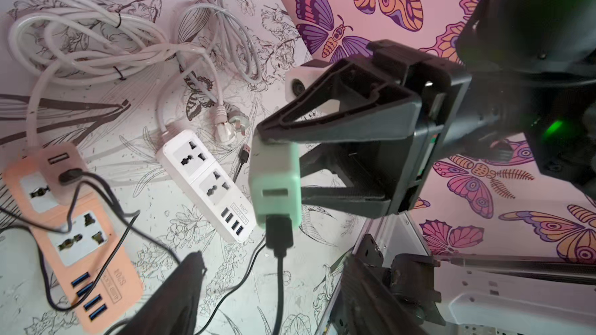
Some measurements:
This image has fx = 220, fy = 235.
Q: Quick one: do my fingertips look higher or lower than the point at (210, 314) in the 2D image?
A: Higher.
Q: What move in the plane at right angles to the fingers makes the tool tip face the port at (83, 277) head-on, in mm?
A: 171 mm to the left, then 107 mm down.
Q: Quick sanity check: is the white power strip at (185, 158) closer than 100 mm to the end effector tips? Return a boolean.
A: False
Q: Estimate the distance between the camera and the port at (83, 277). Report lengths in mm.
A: 201 mm.
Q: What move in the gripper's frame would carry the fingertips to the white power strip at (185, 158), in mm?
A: 113 mm to the left, then 63 mm down, then 184 mm forward.
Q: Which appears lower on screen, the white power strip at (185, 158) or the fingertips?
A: The fingertips.
